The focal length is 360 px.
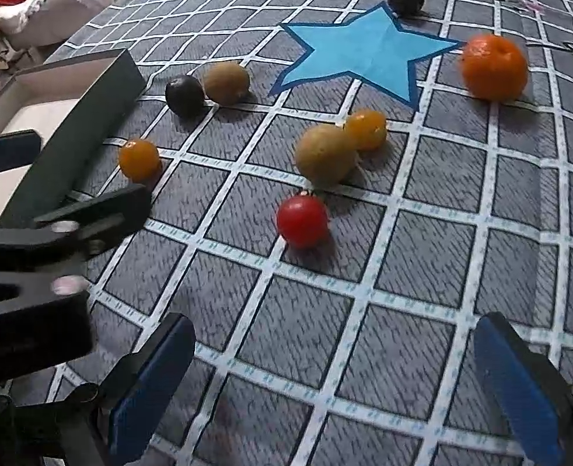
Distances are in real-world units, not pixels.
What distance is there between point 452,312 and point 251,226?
90 millimetres

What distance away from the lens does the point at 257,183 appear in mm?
167

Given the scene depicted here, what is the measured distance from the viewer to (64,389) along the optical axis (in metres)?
0.14

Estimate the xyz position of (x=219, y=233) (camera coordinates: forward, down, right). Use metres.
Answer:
(0.159, 0.000, -0.030)

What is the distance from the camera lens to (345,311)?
0.424 ft

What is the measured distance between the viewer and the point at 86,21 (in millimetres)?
1324

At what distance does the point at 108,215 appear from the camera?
0.372 feet

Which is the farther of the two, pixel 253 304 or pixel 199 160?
pixel 199 160

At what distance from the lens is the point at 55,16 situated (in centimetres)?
137.2

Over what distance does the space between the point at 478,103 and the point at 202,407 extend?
19.7 centimetres

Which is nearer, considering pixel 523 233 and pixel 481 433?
pixel 481 433

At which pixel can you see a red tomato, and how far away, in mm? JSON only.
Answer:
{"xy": [302, 221], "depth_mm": 135}

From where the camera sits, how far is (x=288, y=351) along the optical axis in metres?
0.13

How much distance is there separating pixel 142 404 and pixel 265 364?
5.5 cm

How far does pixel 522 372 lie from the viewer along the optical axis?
0.07 m

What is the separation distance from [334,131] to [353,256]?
0.172 feet

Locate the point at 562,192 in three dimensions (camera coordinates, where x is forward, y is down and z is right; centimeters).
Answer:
(12.8, -1.8, 12.5)

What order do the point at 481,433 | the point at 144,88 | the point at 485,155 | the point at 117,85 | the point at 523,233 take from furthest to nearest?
the point at 144,88 > the point at 117,85 > the point at 485,155 > the point at 523,233 > the point at 481,433
